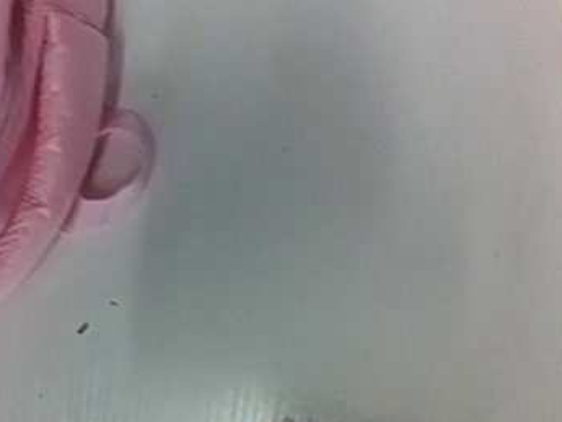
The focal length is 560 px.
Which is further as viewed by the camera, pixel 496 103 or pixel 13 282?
pixel 496 103

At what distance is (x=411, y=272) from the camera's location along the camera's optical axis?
0.826 feet

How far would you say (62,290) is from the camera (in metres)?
0.251

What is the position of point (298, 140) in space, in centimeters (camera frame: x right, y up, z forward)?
(0.8, 3.2, 25.8)

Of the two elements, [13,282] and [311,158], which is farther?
[311,158]

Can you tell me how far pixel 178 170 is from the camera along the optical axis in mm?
257

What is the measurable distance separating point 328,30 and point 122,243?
143 mm

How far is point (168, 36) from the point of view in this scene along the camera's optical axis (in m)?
0.264

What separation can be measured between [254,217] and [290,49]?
0.272ft

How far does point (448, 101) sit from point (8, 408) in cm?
26.4

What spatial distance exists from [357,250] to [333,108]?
67mm

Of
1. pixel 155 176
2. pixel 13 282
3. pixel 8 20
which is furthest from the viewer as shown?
pixel 155 176

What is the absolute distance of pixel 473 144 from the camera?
25.8cm

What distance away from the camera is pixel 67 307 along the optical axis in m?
0.250

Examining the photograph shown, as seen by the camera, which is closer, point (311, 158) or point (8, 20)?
point (8, 20)

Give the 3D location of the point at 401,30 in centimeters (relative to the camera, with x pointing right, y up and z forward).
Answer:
(6.1, 8.9, 26.5)

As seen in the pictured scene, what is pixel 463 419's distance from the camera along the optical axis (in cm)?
24.4

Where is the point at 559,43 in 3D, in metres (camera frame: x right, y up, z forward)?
(0.149, 0.088, 0.264)

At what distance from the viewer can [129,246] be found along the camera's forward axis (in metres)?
0.253

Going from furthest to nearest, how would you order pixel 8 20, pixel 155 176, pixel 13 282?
1. pixel 155 176
2. pixel 13 282
3. pixel 8 20

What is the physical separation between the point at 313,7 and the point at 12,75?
0.486 feet

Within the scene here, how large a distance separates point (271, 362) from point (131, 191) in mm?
101

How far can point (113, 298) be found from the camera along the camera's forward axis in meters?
0.251
